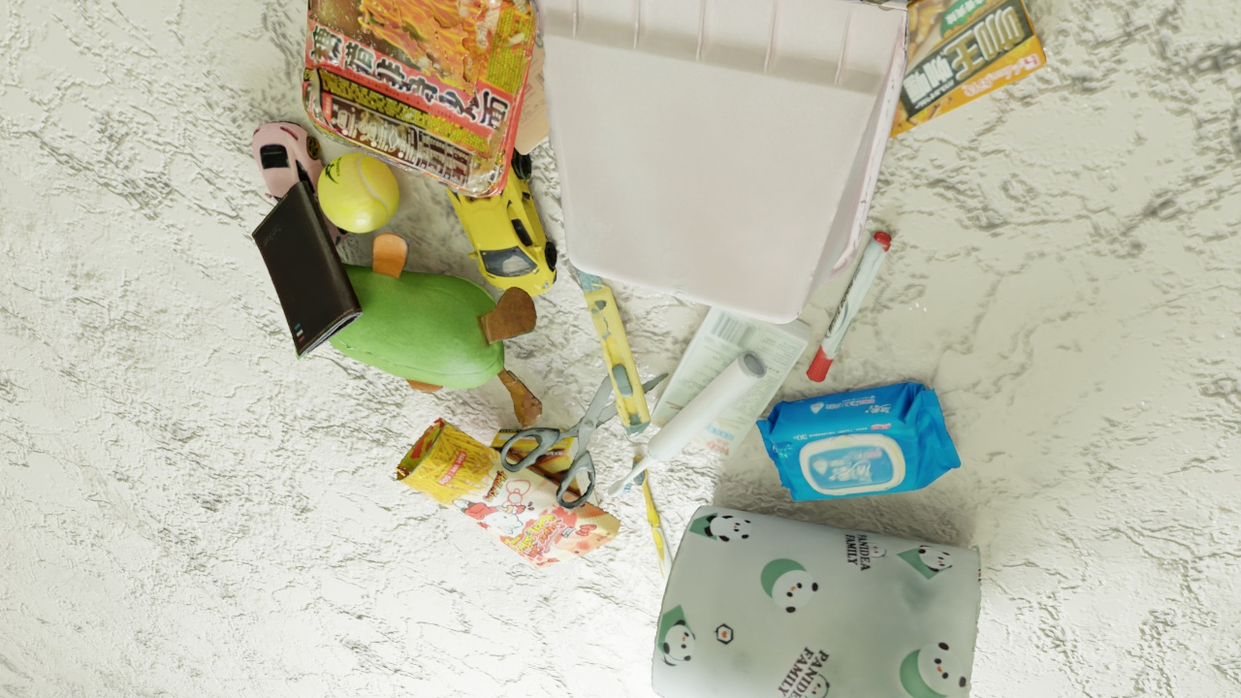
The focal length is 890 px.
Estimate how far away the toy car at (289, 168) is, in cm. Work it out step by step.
Edge pixels: (292, 123), (336, 242)
Real size ≈ 11.0 cm
Apparent size = √((336 − 292)² + (242 − 123)²) = 127 px
Depth = focal length × real size / apparent size = 890 × 11.0 / 127 = 77.1 cm
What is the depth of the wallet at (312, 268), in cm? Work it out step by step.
Edge pixels: (280, 198), (333, 335)
Real size ≈ 12.5 cm
Apparent size = √((333 − 280)² + (335 − 198)²) = 147 px
Depth = focal length × real size / apparent size = 890 × 12.5 / 147 = 75.7 cm
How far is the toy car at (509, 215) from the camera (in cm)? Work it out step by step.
Edge pixels: (516, 152), (537, 295)
Real size ≈ 11.9 cm
Apparent size = √((537 − 516)² + (295 − 152)²) = 145 px
Depth = focal length × real size / apparent size = 890 × 11.9 / 145 = 73.0 cm
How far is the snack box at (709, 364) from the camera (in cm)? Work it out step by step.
Edge pixels: (797, 320), (718, 452)
Real size ≈ 13.4 cm
Apparent size = √((797 − 718)² + (452 − 320)²) = 154 px
Depth = focal length × real size / apparent size = 890 × 13.4 / 154 = 77.4 cm
